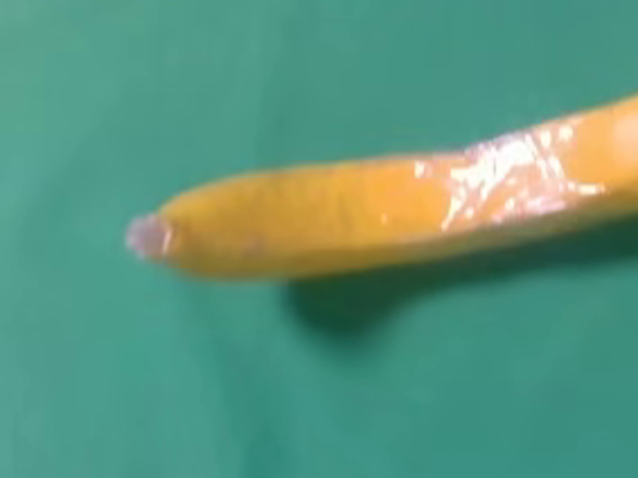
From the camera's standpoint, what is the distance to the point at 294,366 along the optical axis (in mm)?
416

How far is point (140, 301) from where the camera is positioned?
0.43m

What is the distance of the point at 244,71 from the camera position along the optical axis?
440 millimetres

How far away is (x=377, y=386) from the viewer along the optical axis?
40.8 cm

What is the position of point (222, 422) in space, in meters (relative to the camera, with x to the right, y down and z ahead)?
(-0.029, 0.056, 0.418)

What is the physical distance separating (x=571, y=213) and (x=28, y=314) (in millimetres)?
177

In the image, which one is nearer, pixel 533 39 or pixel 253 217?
pixel 253 217

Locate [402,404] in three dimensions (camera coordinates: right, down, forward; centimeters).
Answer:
(2.5, 4.9, 40.4)

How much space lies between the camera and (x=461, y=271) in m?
0.41

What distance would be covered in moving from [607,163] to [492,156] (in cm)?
3.4

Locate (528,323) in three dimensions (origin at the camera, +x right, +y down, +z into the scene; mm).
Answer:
(62, 25, 399)

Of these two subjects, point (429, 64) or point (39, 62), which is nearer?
point (429, 64)

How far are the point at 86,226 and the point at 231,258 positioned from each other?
0.09 metres

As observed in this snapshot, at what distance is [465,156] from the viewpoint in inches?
15.16

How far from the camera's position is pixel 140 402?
42.6 centimetres

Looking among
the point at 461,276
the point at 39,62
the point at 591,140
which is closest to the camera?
the point at 591,140

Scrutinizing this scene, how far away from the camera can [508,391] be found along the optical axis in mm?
397

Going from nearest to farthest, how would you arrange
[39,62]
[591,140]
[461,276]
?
1. [591,140]
2. [461,276]
3. [39,62]

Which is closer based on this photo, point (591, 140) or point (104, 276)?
point (591, 140)

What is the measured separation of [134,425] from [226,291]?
49 mm

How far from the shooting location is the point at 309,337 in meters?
0.42

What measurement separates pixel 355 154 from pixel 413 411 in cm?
8.2

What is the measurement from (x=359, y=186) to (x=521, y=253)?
0.180ft
